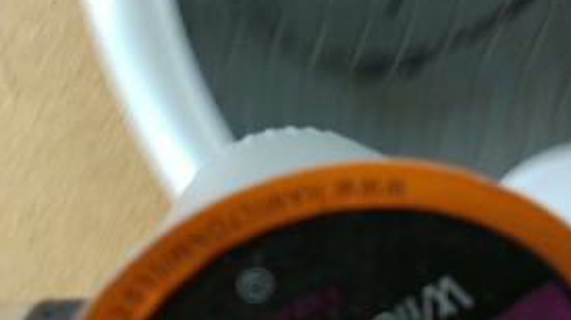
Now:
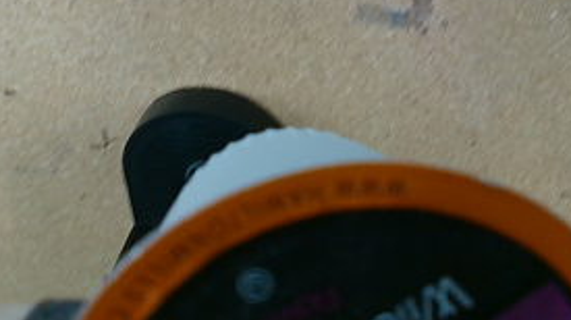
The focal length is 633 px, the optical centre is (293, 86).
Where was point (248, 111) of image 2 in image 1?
out of view
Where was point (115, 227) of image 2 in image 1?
out of view
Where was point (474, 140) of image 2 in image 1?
out of view
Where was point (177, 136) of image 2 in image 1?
out of view
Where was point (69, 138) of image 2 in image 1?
out of view
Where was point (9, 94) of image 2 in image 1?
out of view
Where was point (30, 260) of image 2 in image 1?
out of view
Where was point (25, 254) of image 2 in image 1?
out of view
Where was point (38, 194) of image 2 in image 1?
out of view
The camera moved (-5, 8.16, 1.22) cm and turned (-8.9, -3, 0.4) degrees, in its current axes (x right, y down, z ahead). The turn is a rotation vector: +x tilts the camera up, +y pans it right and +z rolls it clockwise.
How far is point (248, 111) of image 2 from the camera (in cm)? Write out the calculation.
Same point in image 1: out of view, so can't triangulate
Depth by eye ≈ 42.4 cm
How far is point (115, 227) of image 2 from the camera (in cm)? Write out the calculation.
Same point in image 1: out of view, so can't triangulate
Depth by eye ≈ 52.5 cm
